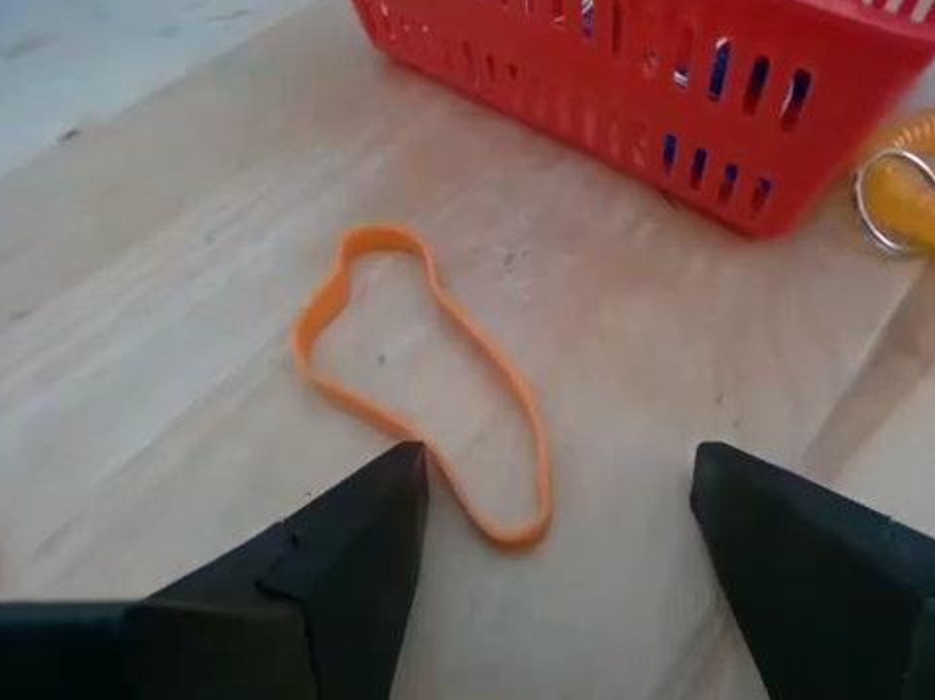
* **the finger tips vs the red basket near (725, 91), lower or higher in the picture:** lower
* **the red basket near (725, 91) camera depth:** 111mm
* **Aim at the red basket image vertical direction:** up
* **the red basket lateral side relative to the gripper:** right
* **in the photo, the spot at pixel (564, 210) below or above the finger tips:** above
